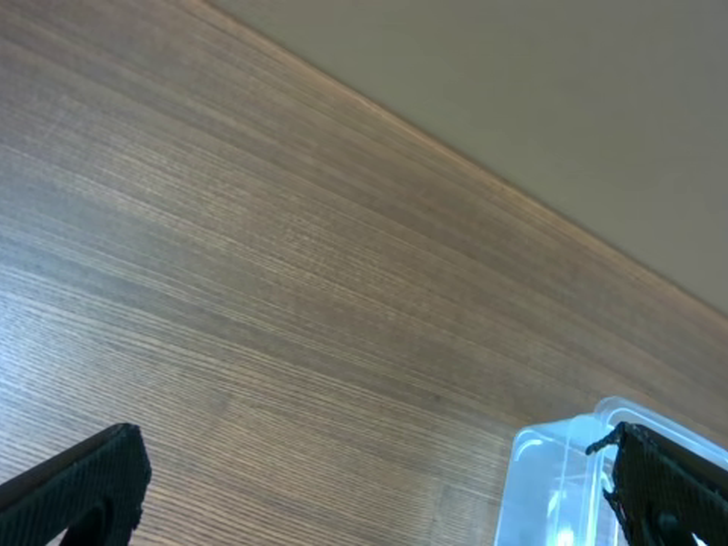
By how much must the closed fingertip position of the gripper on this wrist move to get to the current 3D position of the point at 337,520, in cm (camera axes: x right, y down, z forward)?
(-2.0, 12.6, 22.2)

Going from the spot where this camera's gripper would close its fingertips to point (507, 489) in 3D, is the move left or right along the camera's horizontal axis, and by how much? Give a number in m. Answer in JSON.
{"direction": "right", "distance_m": 0.104}

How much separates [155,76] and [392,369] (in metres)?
0.28

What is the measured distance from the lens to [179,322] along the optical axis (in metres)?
0.32

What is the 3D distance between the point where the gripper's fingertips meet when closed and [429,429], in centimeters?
28.3

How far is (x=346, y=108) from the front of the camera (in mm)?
436

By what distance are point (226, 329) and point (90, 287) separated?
0.284 ft

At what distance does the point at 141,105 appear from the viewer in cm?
36.6

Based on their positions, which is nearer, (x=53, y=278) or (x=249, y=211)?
(x=53, y=278)

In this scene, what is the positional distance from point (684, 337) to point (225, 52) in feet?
1.72

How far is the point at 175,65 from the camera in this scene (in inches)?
15.25

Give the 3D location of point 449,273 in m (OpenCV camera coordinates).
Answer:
(0.073, 0.001, 0.416)

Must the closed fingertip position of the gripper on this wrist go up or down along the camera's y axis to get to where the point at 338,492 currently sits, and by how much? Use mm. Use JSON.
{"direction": "down", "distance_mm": 110}

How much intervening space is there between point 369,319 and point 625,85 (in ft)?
0.84

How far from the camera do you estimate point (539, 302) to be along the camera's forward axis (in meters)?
0.44

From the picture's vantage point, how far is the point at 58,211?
32.1cm

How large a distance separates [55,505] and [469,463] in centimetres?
33.6

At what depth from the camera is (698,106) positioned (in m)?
0.35

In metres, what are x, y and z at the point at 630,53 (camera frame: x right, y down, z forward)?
(0.185, -0.153, 0.333)

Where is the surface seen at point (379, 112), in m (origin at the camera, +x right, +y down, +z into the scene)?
(0.015, -0.146, 0.448)

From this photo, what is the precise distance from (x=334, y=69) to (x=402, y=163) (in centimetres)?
10.3

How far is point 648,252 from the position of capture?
499 mm

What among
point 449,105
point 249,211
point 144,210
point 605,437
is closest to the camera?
point 605,437

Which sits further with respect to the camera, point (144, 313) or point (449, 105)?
point (449, 105)

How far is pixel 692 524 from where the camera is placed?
0.07m

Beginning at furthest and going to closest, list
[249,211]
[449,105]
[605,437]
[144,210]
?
[449,105], [249,211], [144,210], [605,437]

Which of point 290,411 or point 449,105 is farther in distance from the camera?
point 449,105
